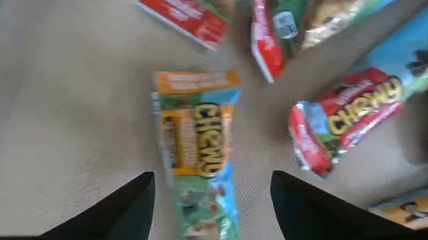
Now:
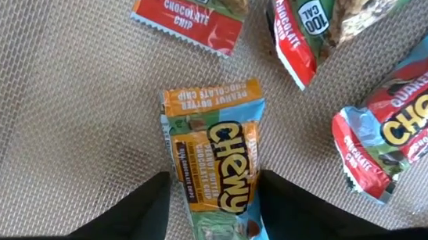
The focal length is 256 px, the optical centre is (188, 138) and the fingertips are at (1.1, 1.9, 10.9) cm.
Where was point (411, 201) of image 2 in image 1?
[343, 180]
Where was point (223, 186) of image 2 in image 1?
[200, 155]
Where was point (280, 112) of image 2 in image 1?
[251, 99]
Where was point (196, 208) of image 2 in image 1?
[177, 172]
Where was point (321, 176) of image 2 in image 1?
[278, 155]
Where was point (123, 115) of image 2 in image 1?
[119, 85]
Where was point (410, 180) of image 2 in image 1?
[343, 165]
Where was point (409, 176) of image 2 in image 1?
[342, 161]
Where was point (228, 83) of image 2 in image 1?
[212, 71]
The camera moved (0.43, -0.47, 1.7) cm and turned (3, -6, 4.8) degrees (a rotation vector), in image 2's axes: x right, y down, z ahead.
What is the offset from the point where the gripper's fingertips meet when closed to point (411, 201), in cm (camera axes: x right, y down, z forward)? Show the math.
Same point in image 1: (343, 180)
Lens distortion: small
With the camera's turn undone = (343, 180) rotated by (-3, 6, -4.8) degrees = (388, 182)
Shift in x = 388 - 411 = -23 px
Pixels from centre = 388 - 188 = 200 px
Depth = (focal length * move right - pixels from centre * move ahead) / shift = (256 * 0.43 - 200 * 1.7) / (-23) = (110.08 - 340) / (-23) = -229.92 / (-23) = 10.0 cm
Right of the camera = (x - centre x) * depth / focal length = (411 - 188) * 10.0 / 256 = 8.7 cm
Down from the camera = (y - centre y) * depth / focal length = (201 - 138) * 10.0 / 256 = 2.5 cm
From the fingertips = (right, down, depth) - fingertips = (8.7, 2.5, 10.0) - (1.1, 1.9, 10.9) = (7.6, 0.6, -0.9) cm
Between the fingers? no
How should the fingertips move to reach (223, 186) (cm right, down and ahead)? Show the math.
Same point in image 1: (200, 155)
Lens distortion: small
With the camera's turn undone = (200, 155) rotated by (-3, 6, -4.8) degrees = (229, 167)
Shift in y = 167 - 186 = -19 px
Pixels from centre = 167 - 138 = 29 px
Depth = (focal length * move down - pixels from centre * move ahead) / shift = (256 * (-0.47) - 29 * 1.7) / (-19) = (-120.32 - 49.3) / (-19) = -169.62 / (-19) = 8.9 cm
Right of the camera = (x - centre x) * depth / focal length = (223 - 188) * 8.9 / 256 = 1.2 cm
Down from the camera = (y - centre y) * depth / focal length = (186 - 138) * 8.9 / 256 = 1.7 cm
From the fingertips = (right, down, depth) - fingertips = (1.2, 1.7, 8.9) - (1.1, 1.9, 10.9) = (0.1, -0.2, -2.0) cm
Between the fingers? yes
